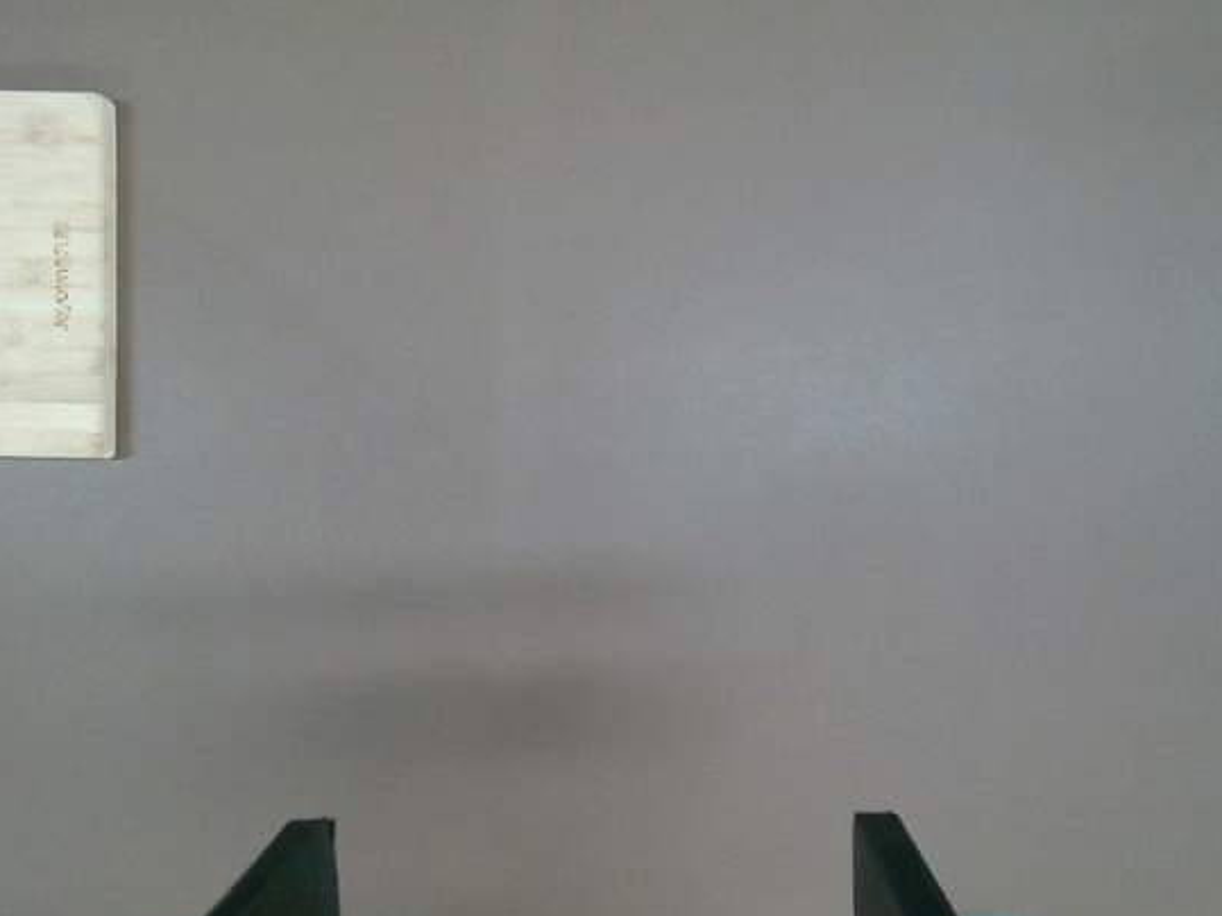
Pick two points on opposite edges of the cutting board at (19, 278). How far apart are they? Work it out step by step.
True size ≈ 23.2 cm
Endpoints: (19, 94), (19, 454)
Size in the image = 454 − 94 = 360 px
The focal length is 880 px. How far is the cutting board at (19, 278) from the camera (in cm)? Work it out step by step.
Distance = focal length × true size / size in the image = 880 × 23.2 / 360 = 56.7 cm
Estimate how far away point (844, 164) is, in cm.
56.7
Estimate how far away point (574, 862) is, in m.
0.592
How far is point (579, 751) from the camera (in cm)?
58.8
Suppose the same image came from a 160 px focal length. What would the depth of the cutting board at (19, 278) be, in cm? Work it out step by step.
Distance = focal length × true size / size in the image = 160 × 23.2 / 360 = 10.3 cm
